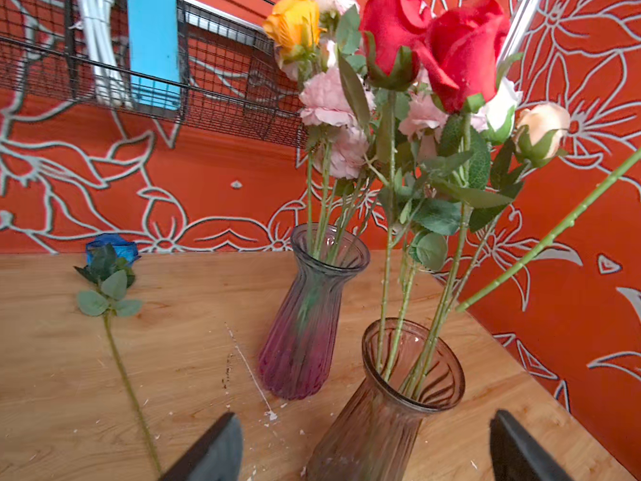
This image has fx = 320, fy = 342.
Depth reading at pixel x=550, y=330?
Answer:
Roughly 26.6 inches.
What's the camera depth reading for pixel x=538, y=72?
Answer:
Roughly 28.2 inches.
Is the separation between pixel x=633, y=361 and the camera under 50 inches?
Answer:
Yes.
Is it pixel x=23, y=24 or pixel x=562, y=479 that's farther from the camera?
Answer:
Pixel x=23, y=24.
Estimate depth: pixel x=201, y=333.
Answer:
Roughly 20.5 inches.
What is the depth value of pixel x=215, y=229?
Answer:
Roughly 27.5 inches.
How far apart are pixel x=562, y=479 and pixel x=201, y=333 in real space, point to point?
Answer:
Roughly 20.5 inches.
Estimate the real-world distance between pixel x=215, y=229 and pixel x=23, y=24.
Answer:
Roughly 14.5 inches.
